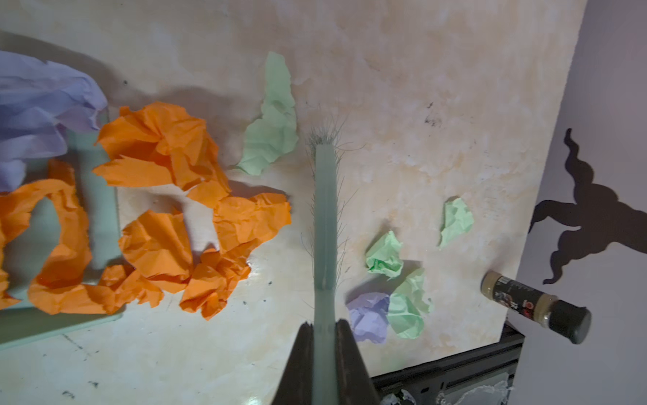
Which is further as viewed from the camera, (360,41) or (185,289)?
(360,41)

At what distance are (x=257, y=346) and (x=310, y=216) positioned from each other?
0.12 meters

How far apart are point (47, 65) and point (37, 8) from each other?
0.103 feet

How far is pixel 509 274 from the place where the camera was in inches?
15.71

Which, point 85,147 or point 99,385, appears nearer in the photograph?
point 85,147

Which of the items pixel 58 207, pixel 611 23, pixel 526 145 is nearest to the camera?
pixel 58 207

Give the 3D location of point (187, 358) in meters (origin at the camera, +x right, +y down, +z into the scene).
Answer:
(-0.111, 0.119, 0.205)

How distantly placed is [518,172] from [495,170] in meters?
0.06

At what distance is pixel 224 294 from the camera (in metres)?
0.19

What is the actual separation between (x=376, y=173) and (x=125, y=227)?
0.675 feet

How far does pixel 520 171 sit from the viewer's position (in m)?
0.36

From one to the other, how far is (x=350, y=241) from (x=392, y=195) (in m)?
0.07

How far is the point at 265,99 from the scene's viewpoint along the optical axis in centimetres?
19.0

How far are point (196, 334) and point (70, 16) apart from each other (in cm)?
21.5

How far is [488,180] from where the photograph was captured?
33.1 cm

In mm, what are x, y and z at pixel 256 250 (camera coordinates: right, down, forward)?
(-57, 38, 211)

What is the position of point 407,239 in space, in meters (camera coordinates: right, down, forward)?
(0.098, 0.040, 0.287)

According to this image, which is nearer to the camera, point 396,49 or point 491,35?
point 396,49

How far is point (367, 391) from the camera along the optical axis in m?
0.06

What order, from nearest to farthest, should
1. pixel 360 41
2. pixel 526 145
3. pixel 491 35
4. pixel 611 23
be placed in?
pixel 360 41, pixel 491 35, pixel 526 145, pixel 611 23

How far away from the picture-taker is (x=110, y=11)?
14.3cm

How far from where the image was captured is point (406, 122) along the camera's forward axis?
253 mm

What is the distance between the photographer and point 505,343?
433 millimetres
